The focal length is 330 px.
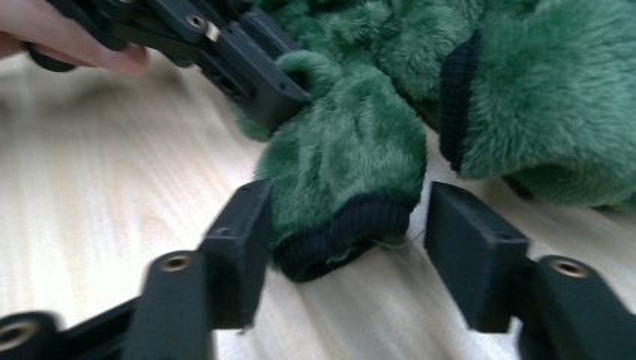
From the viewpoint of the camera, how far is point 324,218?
0.339 ft

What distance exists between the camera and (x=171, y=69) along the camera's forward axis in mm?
199

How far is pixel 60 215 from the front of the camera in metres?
0.150

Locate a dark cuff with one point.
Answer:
(345,231)

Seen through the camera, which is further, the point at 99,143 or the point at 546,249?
the point at 99,143

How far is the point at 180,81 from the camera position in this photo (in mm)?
191

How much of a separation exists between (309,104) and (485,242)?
0.084 meters

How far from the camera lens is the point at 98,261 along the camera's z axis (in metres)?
0.134

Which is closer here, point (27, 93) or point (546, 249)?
point (546, 249)

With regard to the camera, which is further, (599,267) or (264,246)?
(599,267)

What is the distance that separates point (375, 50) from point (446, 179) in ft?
0.198

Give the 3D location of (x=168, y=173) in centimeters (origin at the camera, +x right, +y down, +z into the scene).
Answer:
(-7.0, -0.3, 15.4)

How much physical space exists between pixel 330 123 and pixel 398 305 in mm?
66

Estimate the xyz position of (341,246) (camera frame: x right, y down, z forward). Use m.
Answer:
(0.008, 0.022, 0.105)

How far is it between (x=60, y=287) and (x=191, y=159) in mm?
73

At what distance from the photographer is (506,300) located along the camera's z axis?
6.4 centimetres

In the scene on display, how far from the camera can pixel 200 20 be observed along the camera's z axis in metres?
0.114

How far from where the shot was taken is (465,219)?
71 millimetres
